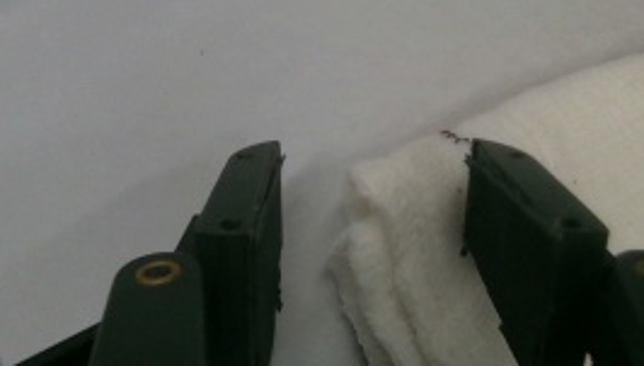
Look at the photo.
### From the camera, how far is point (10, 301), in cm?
10.6 cm

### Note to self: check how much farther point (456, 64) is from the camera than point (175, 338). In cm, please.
8.3 cm

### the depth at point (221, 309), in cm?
7.3 cm

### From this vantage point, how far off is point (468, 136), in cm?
10.3 cm

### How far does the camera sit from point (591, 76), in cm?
12.6 cm

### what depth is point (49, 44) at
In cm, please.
12.8 cm

